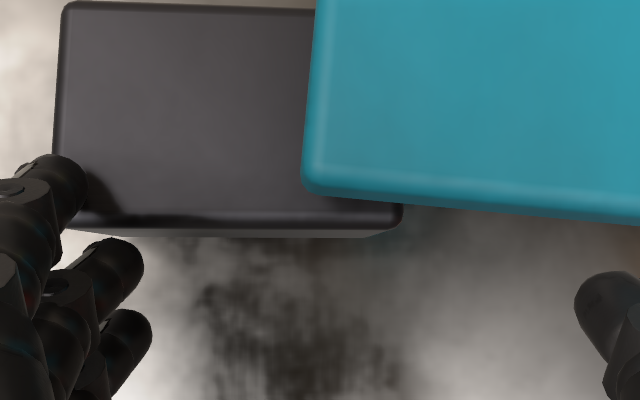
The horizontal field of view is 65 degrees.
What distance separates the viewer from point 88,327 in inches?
4.27

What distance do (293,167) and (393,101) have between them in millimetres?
37

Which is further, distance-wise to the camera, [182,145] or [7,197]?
[182,145]

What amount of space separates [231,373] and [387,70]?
0.124 m

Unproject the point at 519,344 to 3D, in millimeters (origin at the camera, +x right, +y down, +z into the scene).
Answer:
(75, 54, 188)

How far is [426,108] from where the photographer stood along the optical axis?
0.110 meters

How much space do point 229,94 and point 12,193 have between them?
5.9 cm

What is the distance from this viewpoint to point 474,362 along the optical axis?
0.611 ft

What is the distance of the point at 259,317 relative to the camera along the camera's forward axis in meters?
0.183

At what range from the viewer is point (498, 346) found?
0.187m

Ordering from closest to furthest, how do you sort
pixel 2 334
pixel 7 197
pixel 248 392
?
1. pixel 2 334
2. pixel 7 197
3. pixel 248 392

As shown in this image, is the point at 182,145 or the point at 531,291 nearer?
the point at 182,145

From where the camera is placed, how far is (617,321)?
0.114 meters

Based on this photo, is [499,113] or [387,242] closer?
[499,113]

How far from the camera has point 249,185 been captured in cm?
13.3

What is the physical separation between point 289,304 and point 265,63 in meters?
0.089

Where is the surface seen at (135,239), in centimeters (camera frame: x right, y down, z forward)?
(-6.8, 1.4, 18.4)

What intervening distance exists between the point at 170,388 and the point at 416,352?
9.0 centimetres

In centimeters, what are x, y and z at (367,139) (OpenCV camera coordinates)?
(1.0, -1.3, 10.8)

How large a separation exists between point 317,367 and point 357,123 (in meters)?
0.107

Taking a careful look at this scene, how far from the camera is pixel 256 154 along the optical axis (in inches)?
5.30

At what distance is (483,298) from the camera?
0.189 m

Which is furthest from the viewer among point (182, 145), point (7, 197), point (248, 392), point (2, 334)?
point (248, 392)
